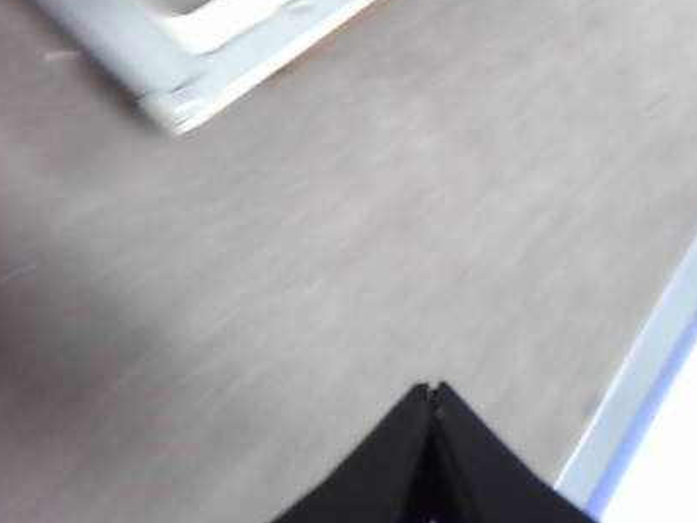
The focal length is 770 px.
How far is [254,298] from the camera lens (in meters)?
0.345

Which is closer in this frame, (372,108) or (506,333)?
(506,333)

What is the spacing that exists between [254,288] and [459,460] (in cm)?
25.4

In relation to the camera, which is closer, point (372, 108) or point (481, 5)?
point (372, 108)

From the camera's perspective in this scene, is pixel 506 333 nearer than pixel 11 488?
No

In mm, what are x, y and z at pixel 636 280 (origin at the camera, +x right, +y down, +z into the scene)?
(159, 11, 416)

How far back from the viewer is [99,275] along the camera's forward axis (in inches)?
13.01

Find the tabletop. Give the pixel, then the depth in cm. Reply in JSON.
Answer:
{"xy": [385, 220], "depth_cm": 38.1}

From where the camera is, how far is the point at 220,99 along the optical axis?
330mm

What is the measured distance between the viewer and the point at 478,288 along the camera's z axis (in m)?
0.383

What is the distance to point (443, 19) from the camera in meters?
0.445

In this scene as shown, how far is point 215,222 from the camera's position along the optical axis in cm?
35.4

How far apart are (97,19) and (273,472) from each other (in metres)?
0.199

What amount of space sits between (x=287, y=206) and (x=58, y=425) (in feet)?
0.437

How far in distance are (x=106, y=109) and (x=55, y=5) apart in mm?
48

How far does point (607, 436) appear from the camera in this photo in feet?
1.239

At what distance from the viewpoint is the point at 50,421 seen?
0.999 ft

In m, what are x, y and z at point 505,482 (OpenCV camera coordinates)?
(0.019, 0.027, 0.093)
